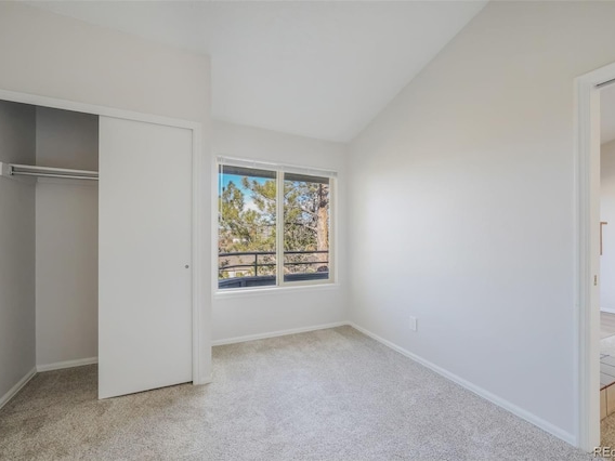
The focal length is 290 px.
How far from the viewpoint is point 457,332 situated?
7.76 feet

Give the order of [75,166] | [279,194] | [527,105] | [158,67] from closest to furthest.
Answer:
[527,105], [158,67], [75,166], [279,194]

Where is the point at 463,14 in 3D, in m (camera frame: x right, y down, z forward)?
(1.21, -1.66, 2.19)

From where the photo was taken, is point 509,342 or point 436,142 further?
point 436,142

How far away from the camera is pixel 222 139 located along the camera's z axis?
10.6 feet

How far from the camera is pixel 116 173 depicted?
86.3 inches

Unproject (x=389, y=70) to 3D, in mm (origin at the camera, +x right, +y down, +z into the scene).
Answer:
(774, -1501, 2694)

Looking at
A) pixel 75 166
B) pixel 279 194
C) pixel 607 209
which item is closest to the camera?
pixel 75 166

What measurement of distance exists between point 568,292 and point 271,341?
2686 millimetres

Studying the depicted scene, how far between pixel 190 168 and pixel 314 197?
5.85ft

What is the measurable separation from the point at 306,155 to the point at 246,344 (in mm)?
2346

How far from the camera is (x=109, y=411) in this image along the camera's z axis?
2003 millimetres

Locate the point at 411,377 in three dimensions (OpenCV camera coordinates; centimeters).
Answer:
(89, 125, 243)

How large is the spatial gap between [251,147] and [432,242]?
2213 mm

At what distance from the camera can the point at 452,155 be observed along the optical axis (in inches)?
95.0

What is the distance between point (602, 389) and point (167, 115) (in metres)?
3.59

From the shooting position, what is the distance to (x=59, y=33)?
2.02 meters

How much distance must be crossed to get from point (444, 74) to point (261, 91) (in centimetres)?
168

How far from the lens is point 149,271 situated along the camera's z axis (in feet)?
7.44

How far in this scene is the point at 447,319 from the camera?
8.05 feet

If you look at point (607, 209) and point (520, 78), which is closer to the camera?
point (520, 78)

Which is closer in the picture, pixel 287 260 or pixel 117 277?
pixel 117 277

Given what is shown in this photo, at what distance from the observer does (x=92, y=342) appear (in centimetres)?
277
